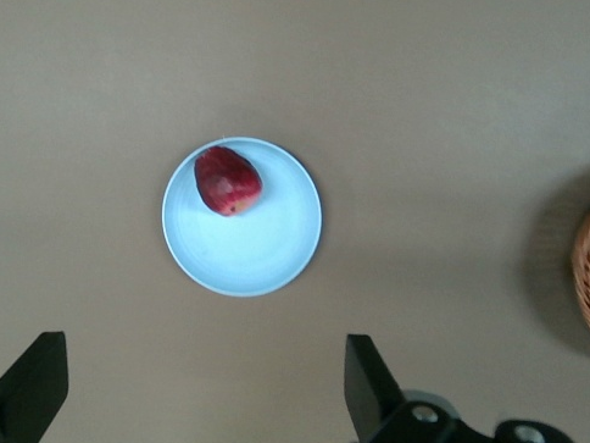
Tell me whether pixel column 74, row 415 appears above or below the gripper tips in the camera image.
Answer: below
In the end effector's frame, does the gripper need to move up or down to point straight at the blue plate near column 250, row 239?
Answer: down
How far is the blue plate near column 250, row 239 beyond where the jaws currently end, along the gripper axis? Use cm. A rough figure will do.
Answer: 44
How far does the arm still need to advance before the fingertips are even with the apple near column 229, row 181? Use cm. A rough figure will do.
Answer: 36
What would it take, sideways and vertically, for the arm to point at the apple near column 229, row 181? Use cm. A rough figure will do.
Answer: right: 0, up: 3
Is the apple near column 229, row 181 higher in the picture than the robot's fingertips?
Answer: yes
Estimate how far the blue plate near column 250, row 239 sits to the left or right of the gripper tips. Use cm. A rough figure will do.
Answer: right: 3
